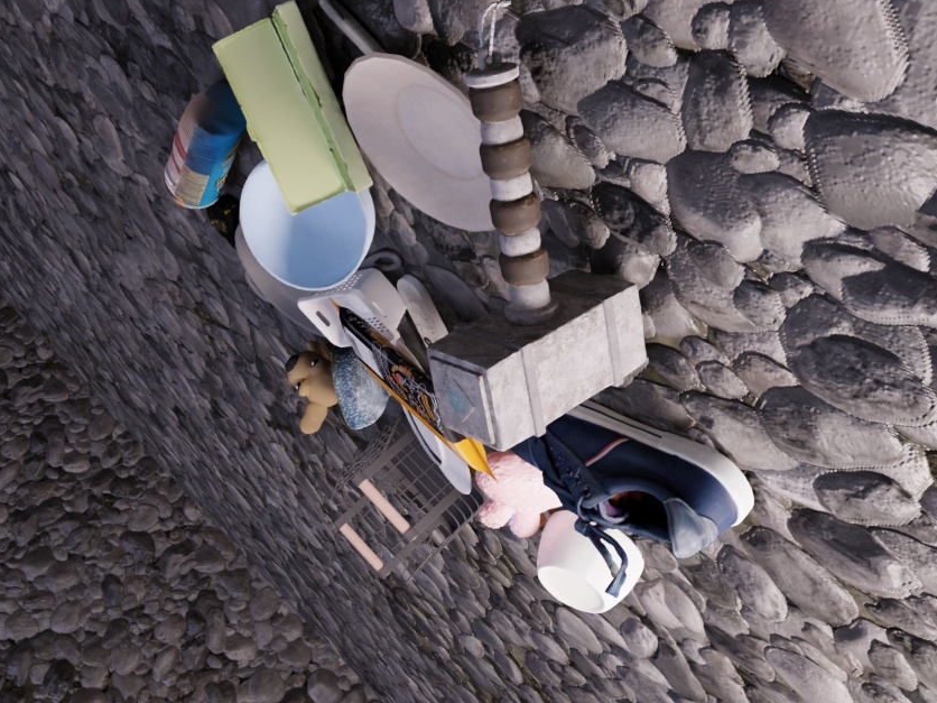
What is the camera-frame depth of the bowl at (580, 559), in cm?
113.6
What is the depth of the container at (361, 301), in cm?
118.9
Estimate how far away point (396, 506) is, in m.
1.35
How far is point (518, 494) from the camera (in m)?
1.11
